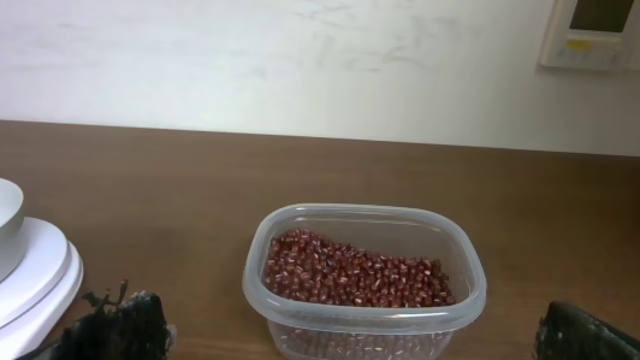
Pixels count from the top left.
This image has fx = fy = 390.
Straight-line range from the fingertips to the white scale near x=22, y=306: 29 centimetres.
